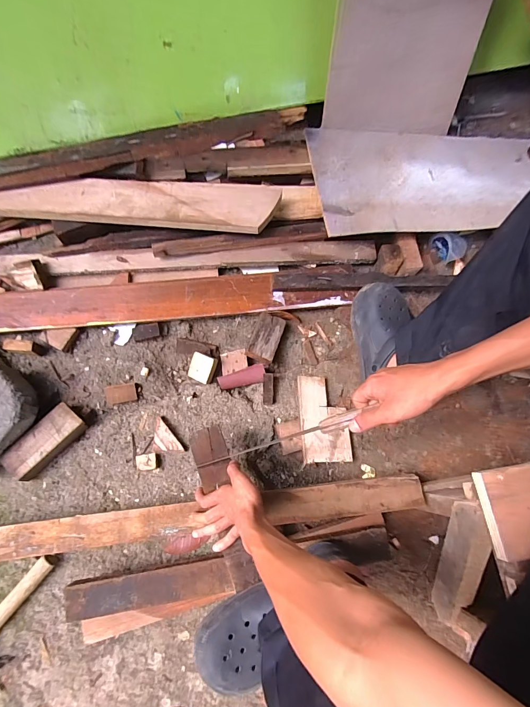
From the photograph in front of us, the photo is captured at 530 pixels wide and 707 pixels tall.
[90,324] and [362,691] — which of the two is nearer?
[362,691]

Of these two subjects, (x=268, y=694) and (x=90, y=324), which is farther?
(x=90, y=324)

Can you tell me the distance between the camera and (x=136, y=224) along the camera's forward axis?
28.82 inches

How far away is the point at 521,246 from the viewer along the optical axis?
0.48 meters

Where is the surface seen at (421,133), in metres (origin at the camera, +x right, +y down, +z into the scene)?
(0.376, -0.525, 0.929)

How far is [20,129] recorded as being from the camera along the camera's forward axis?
0.74 metres

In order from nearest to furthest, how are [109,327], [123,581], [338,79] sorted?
[123,581]
[109,327]
[338,79]

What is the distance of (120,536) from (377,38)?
109.1 centimetres

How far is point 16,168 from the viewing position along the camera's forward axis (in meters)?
0.71

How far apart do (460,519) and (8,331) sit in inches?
35.83

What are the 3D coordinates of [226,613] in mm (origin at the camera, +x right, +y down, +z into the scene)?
(-55, 372, 445)

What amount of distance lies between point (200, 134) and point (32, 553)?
0.84 meters

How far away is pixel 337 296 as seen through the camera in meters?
0.78

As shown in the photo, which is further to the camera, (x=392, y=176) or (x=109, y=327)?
(x=392, y=176)

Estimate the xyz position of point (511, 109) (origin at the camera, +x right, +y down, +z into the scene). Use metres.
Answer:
(0.664, -0.648, 1.056)

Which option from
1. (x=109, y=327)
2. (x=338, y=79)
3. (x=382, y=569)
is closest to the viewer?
(x=382, y=569)

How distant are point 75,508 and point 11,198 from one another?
65.9 cm

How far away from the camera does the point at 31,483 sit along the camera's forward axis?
63.3 centimetres

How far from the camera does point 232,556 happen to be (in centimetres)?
52.3

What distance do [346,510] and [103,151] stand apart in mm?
836

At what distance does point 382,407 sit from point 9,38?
2.994 ft

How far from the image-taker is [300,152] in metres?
0.83

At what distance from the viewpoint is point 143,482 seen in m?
0.65
